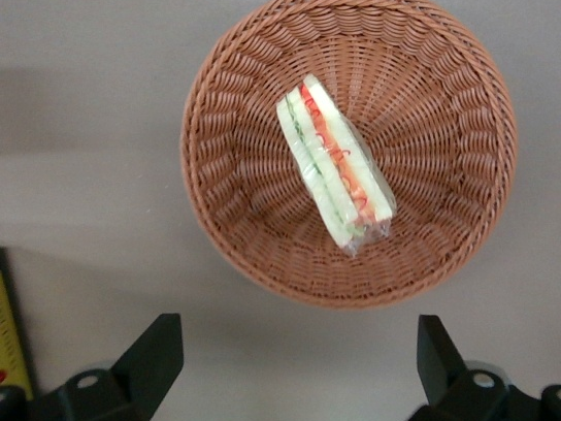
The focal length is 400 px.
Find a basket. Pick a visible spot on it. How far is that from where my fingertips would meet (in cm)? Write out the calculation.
Where the fingertips would meet: pixel (303, 320), depth ~ 16.3 cm
Basket: pixel (454, 125), depth ~ 37.6 cm
Ahead = object depth - fingertip depth = 37.6 - 16.3 = 21.3 cm
Right of the fingertips ~ 12.6 cm
Down from the fingertips ~ -11.5 cm
Total distance = sqrt(ahead**2 + right**2 + down**2) = sqrt(21.3**2 + 12.6**2 + (-11.5)**2) = 27.3 cm
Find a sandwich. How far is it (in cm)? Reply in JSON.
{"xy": [333, 164], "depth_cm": 31.1}
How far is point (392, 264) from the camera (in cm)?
41.0
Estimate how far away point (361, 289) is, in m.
0.403
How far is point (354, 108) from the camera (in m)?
0.373
